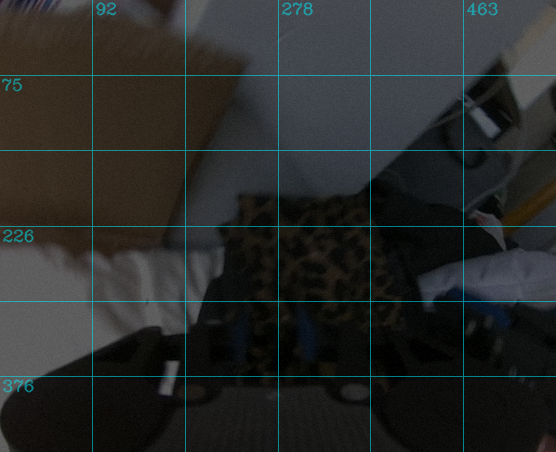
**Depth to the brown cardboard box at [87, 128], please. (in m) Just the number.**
0.137

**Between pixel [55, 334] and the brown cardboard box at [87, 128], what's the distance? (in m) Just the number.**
0.156

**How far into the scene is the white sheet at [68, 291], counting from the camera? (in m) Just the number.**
0.173

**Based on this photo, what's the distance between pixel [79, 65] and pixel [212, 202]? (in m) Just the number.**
0.173

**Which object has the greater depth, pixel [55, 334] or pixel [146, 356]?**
pixel [55, 334]

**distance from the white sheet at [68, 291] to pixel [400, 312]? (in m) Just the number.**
0.311

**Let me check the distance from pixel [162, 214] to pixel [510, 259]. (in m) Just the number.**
0.416

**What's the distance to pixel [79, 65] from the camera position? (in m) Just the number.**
0.098

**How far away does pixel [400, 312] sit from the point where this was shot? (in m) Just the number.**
0.259

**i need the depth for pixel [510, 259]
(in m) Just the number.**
0.270

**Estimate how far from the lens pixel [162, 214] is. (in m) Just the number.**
0.236

